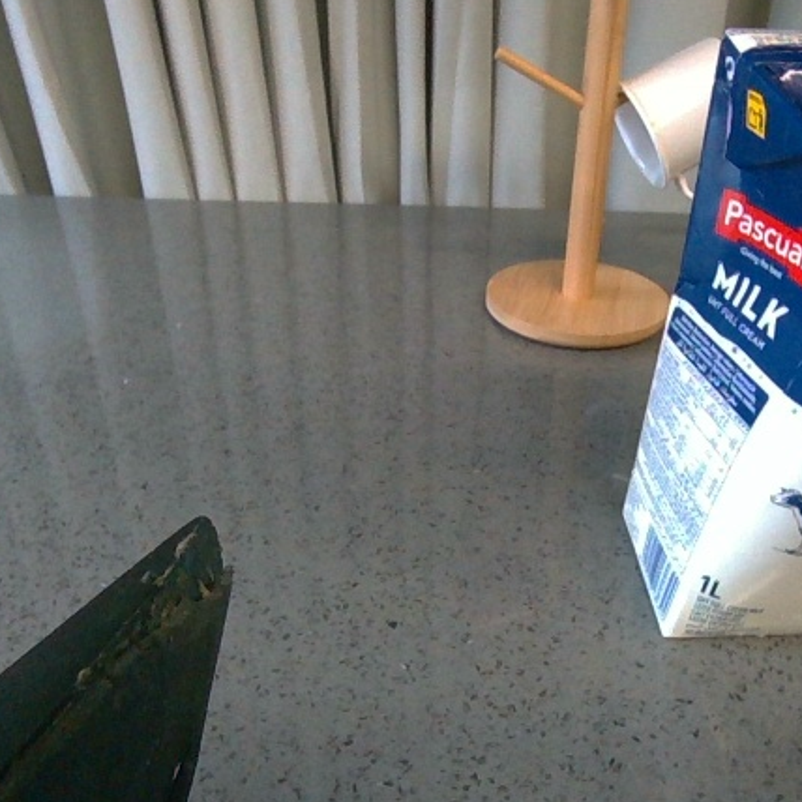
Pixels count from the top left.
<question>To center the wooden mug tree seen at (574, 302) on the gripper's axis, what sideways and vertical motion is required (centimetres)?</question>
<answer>7.3cm to the right, 14.5cm down</answer>
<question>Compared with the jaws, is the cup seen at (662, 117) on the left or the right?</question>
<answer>right</answer>
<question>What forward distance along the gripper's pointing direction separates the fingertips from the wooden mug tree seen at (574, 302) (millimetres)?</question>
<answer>around 386mm</answer>
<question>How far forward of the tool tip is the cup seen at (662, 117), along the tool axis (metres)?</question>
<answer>around 0.372m</answer>
